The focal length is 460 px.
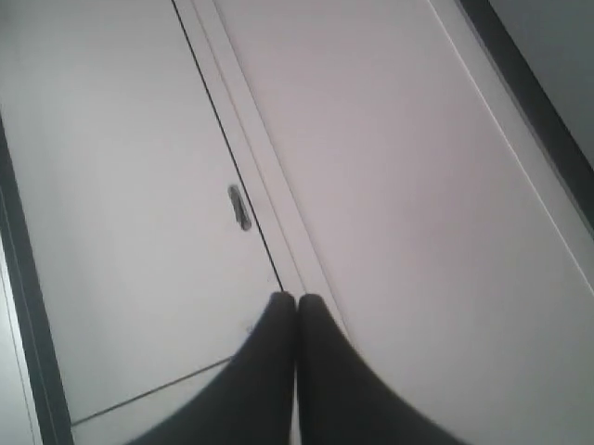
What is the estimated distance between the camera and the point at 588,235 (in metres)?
1.193

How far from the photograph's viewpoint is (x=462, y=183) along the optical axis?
4.184 ft

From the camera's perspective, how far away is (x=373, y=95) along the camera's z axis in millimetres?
1374

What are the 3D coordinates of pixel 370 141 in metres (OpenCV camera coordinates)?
(0.221, -0.187, 1.345)

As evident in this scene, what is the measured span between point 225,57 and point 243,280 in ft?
2.352

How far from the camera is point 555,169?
4.070ft

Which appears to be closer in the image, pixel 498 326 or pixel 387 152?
pixel 498 326

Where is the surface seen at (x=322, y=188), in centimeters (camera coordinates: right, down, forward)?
(7.9, -4.8, 134.5)

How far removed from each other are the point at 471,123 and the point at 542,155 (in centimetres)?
20.2

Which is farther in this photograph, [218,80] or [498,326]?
[218,80]

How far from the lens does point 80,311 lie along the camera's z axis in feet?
4.884

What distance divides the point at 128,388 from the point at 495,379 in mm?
1048

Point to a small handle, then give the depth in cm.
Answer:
(239,209), 138.6 cm

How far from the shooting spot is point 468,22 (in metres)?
1.366

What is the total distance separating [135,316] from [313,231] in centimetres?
62.6

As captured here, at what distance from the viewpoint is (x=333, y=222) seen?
4.325 feet

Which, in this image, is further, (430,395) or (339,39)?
(339,39)

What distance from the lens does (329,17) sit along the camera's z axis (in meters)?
1.451
